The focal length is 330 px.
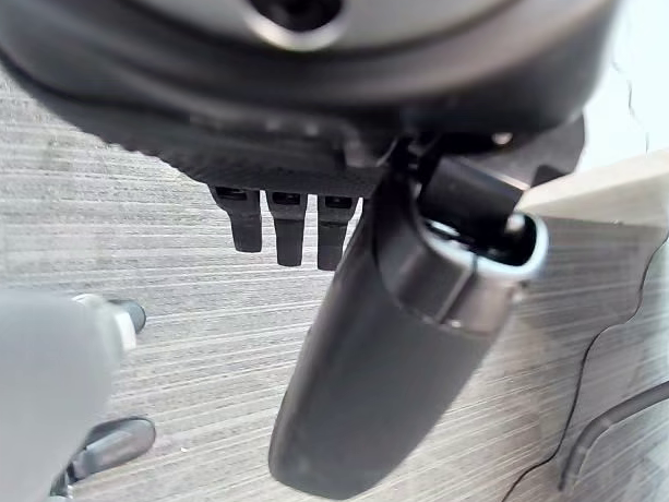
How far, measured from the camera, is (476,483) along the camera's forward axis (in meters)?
0.788

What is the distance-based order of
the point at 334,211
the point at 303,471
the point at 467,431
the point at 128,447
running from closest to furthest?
the point at 303,471, the point at 334,211, the point at 128,447, the point at 467,431

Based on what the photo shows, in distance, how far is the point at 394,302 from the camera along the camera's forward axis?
57 millimetres

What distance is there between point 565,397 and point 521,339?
0.264 m

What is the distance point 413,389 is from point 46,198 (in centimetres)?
65.3

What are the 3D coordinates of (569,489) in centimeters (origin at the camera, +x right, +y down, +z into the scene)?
(69.1, 70.3, 91.7)

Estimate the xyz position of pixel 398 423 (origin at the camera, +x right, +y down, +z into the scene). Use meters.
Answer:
(0.014, 0.036, 0.068)

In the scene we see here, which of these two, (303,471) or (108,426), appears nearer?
(303,471)

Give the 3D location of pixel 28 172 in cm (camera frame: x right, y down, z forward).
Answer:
(-46.0, -11.7, 51.6)

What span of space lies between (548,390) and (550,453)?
17.7 centimetres

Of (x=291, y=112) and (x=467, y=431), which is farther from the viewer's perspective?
(x=467, y=431)

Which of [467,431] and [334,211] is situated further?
[467,431]

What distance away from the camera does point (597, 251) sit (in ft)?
3.635

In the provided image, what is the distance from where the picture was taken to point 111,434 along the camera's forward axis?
499mm

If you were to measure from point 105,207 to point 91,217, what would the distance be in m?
0.025

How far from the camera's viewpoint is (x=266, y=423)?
2.008 feet

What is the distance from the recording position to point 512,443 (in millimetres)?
849

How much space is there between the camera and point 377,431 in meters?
0.069

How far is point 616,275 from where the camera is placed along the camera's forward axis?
1139 millimetres

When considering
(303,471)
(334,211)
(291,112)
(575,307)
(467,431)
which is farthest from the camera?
(575,307)

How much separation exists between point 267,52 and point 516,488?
3.756ft

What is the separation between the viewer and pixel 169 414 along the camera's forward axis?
55.3 cm

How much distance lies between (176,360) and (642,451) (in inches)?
60.95
